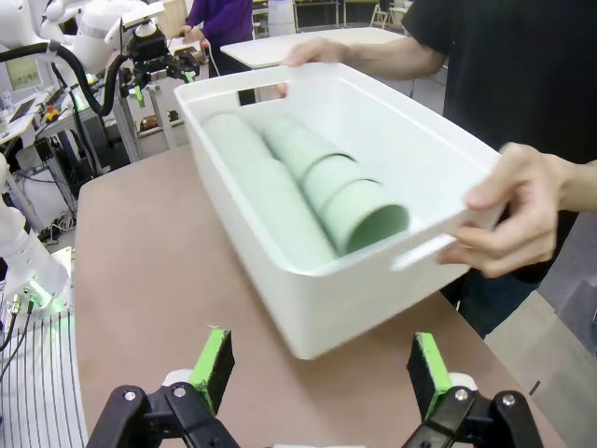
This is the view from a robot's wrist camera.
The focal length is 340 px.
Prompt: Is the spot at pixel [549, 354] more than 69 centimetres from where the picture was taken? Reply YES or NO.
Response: YES

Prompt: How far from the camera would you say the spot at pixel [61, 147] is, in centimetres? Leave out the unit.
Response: 210.8

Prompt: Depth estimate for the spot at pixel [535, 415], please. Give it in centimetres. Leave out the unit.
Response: 35.1

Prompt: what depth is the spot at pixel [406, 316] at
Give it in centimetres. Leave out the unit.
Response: 49.7

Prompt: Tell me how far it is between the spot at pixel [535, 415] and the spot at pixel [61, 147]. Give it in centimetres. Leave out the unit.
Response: 297.9

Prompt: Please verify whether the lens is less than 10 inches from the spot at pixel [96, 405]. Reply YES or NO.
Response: NO

